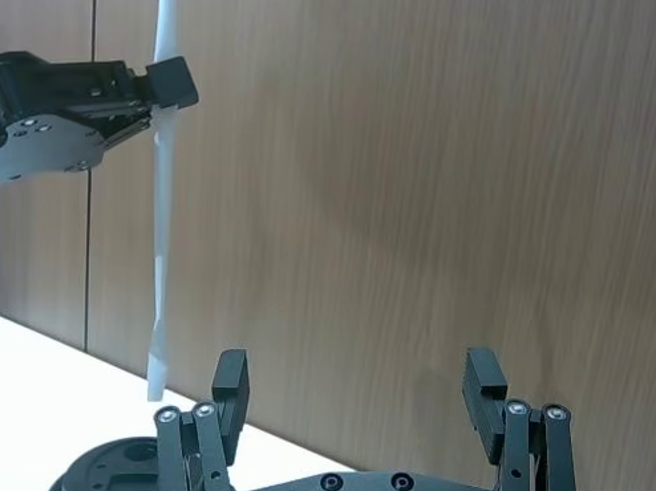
1. Can you tell how far the spot at pixel (337,194) is from the camera? A rough figure will do.
~18 inches
2. Between the spot at pixel (337,194) and the spot at pixel (448,190), how far is it? A rough figure will do.
~4 inches
3. Is the spot at pixel (23,69) more distant from the camera than 6 inches? Write 1 for yes and 0 for no.
1
4. Is the gap between the camera and the spot at pixel (448,190) smaller than 7.2 inches? Write 1 for yes and 0 for no.
0
5. Find the distance between the spot at pixel (460,199) and the camera. A rough figure will do.
~16 inches
6. In three-dimensional space, how far apart are the spot at pixel (460,199) and the spot at pixel (422,349)? A rough figure will do.
~5 inches
7. Give me the depth of the spot at pixel (422,349). A rough figure will do.
~17 inches
8. Checking: how far is the spot at pixel (413,422) from the spot at pixel (332,163)? A rough figure will do.
~9 inches
